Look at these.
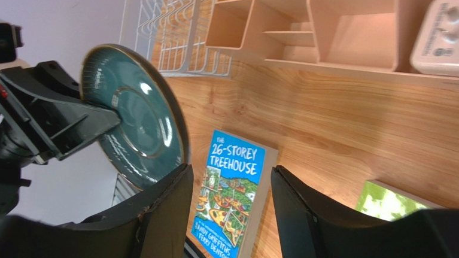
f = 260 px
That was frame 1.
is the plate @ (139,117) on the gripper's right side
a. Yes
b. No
b
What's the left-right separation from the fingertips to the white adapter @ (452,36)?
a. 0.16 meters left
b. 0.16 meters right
b
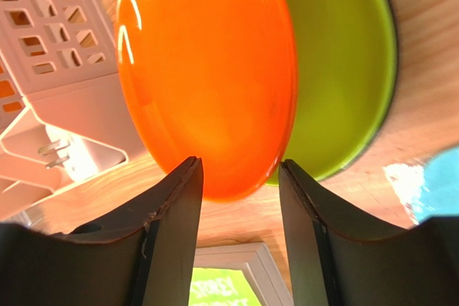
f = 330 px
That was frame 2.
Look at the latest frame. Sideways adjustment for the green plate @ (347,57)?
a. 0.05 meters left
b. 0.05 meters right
b
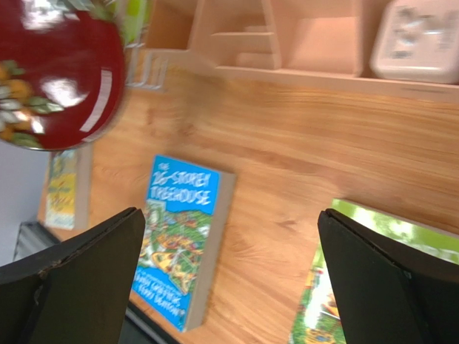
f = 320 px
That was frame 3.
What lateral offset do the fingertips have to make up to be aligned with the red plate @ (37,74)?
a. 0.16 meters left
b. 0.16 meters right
a
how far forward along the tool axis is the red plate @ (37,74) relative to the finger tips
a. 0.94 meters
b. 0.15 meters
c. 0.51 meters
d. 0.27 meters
b
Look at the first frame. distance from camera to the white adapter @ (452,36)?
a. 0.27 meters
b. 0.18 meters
b
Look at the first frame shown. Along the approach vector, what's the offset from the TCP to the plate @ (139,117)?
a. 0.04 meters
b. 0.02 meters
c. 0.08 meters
c
